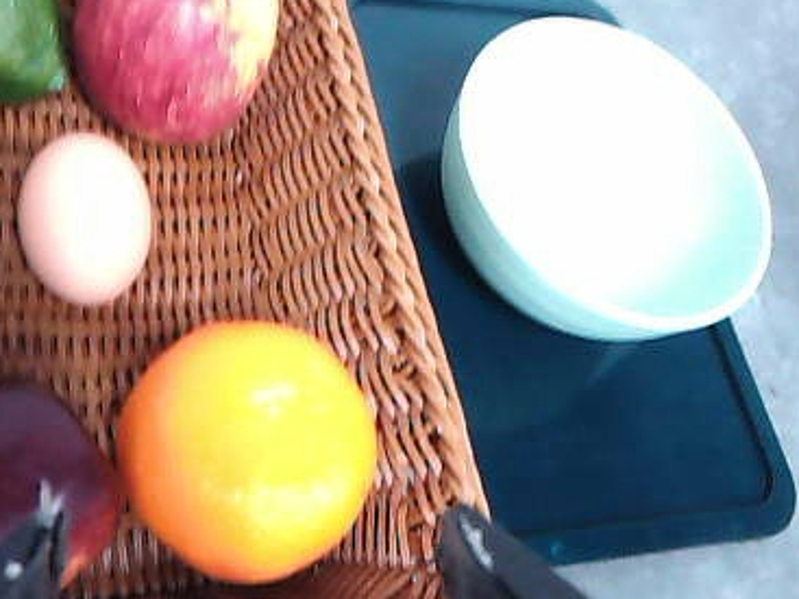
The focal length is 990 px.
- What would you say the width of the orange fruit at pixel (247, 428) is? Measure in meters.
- 0.072 meters
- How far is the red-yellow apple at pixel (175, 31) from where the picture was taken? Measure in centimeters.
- 32.0 centimeters
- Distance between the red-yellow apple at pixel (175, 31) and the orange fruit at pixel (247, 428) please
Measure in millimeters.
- 133 millimeters
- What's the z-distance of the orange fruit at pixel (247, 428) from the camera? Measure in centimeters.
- 27.3 centimeters
